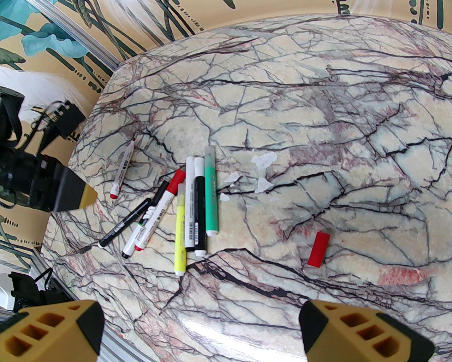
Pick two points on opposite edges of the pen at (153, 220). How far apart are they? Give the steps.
True span ≈ 14.3 cm
Edge pixels: (137, 250), (182, 170)
Span in the image = √((182 - 137)² + (250 - 170)²) = 92 px
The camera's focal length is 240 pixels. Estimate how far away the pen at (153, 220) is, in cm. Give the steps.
Distance from the camera = focal length · true span / span in the image = 240 · 14.3 / 92 = 37.3 cm
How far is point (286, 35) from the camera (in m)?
0.38
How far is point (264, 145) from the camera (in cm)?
32.1
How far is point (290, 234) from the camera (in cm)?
25.9
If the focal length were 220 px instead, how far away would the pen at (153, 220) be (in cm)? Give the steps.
Distance from the camera = focal length · true span / span in the image = 220 · 14.3 / 92 = 34.2 cm
